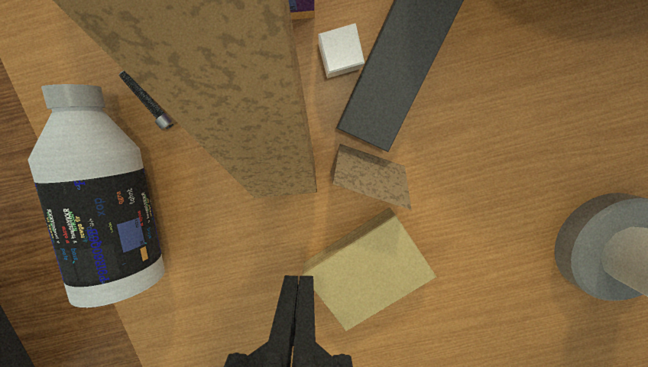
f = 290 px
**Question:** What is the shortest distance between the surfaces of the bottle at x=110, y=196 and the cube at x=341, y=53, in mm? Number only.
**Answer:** 143

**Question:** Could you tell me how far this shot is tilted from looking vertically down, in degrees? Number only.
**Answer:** 13

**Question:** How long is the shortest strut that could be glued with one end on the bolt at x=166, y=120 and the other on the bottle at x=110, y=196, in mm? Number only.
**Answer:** 15

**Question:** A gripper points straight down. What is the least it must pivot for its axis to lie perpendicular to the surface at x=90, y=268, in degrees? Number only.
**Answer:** 12

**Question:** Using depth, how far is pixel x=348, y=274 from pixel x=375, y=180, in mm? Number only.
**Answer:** 79

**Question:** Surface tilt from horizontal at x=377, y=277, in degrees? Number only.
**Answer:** 0

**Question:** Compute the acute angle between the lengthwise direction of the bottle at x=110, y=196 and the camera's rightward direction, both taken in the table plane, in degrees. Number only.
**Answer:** 86

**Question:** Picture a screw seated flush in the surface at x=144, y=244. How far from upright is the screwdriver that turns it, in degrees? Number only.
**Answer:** 76

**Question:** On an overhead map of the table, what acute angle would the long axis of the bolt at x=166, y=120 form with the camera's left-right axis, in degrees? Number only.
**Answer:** 53

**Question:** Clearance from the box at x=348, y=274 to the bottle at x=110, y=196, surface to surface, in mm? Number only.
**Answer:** 107

